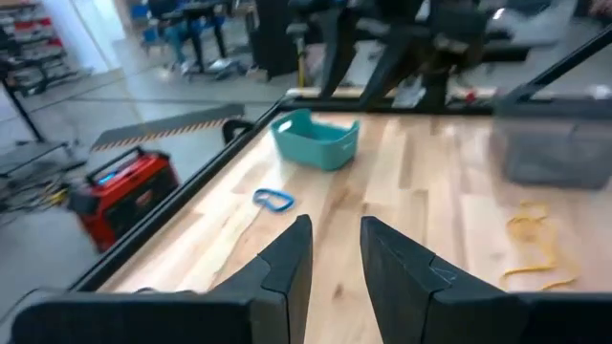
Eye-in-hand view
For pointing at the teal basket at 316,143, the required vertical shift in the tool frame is down.
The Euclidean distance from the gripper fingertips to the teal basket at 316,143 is 388 millimetres.
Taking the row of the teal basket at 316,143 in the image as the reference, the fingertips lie below it.
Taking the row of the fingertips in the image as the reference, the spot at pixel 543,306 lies below it.
